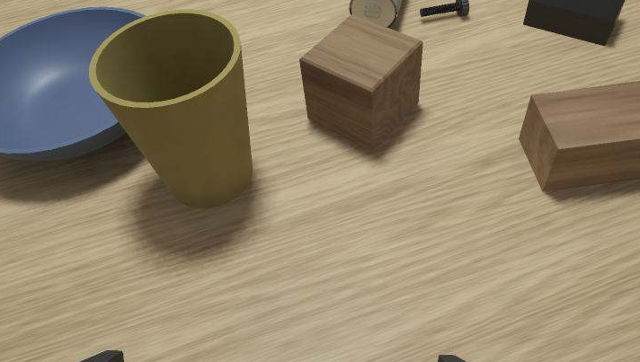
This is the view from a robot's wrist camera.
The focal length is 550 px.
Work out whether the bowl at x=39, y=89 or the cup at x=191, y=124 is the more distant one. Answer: the bowl
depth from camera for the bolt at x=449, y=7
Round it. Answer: 37 cm
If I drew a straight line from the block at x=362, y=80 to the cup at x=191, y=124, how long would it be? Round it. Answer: 9 cm
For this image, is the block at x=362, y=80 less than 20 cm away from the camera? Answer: no
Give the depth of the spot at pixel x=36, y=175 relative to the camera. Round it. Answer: 32 cm
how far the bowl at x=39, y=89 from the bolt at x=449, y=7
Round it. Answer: 28 cm
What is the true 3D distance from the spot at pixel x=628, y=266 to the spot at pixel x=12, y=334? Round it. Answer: 29 cm
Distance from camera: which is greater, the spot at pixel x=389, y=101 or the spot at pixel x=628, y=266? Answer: the spot at pixel x=389, y=101
